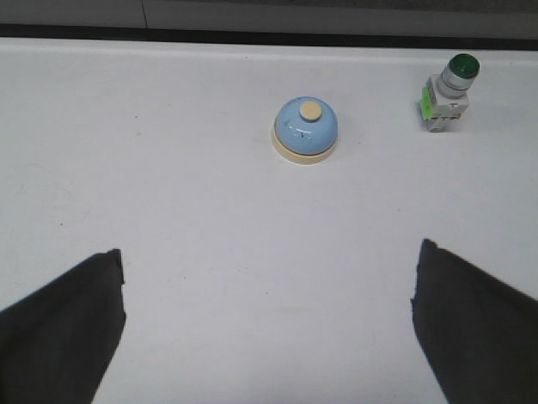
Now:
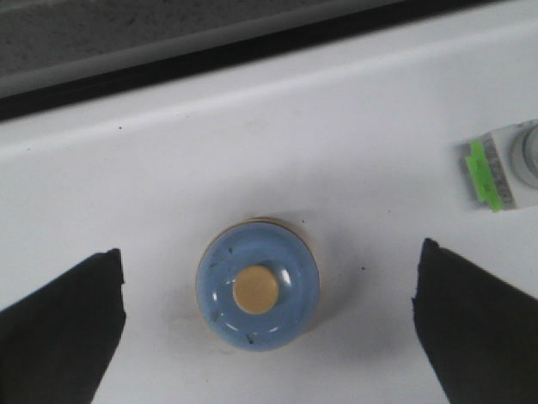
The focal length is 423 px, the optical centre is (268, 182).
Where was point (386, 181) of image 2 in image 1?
[377, 105]
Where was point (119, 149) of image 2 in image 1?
[245, 65]
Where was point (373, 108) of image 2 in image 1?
[374, 74]
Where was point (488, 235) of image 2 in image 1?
[426, 137]
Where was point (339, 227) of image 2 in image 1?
[350, 119]
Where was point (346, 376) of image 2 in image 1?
[343, 183]
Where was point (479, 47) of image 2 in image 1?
[431, 59]
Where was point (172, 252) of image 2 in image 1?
[262, 112]
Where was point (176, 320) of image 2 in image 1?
[259, 141]
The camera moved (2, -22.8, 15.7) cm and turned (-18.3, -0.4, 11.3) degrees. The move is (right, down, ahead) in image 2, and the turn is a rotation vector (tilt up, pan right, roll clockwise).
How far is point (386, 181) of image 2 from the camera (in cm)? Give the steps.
Same point in image 1: (377, 105)
Lens distortion: small
Corrected for the turn = (377, 105) rotated by (18.3, 0.4, -11.3) degrees = (361, -72)
Shift in y = -72 − 181 = -253 px
Pixels from centre = -72 − 182 = -254 px
Depth = (focal length × move down − pixels from centre × move ahead) ÷ shift = (423 × (-22.8) − (-254) × 15.7) ÷ (-253) = (-9644.4 − (-3987.8)) ÷ (-253) = -5656.6 ÷ (-253) = 22.4 cm
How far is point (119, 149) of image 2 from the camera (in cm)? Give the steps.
Same point in image 1: (245, 65)
Lens distortion: small
Corrected for the turn = (245, 65) rotated by (18.3, 0.4, -11.3) degrees = (204, -91)
Shift in y = -91 − 149 = -240 px
Pixels from centre = -91 − 182 = -273 px
Depth = (focal length × move down − pixels from centre × move ahead) ÷ shift = (423 × (-22.8) − (-273) × 15.7) ÷ (-240) = (-9644.4 − (-4286.1)) ÷ (-240) = -5358.3 ÷ (-240) = 22.3 cm
